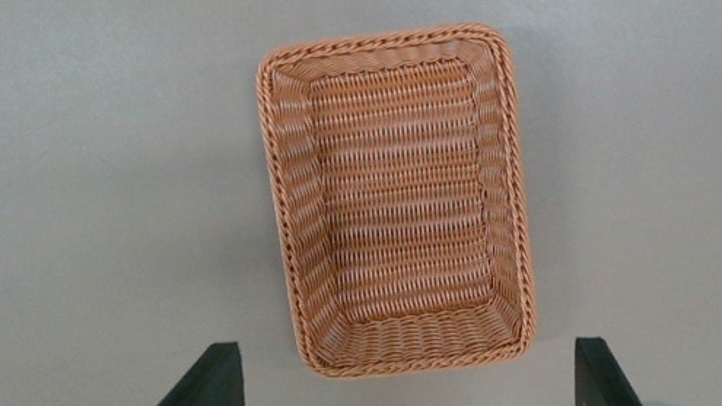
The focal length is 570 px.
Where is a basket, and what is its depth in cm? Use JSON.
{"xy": [390, 130], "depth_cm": 59.6}
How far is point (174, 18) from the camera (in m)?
0.589
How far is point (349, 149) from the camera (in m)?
0.600
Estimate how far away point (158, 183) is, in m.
0.615
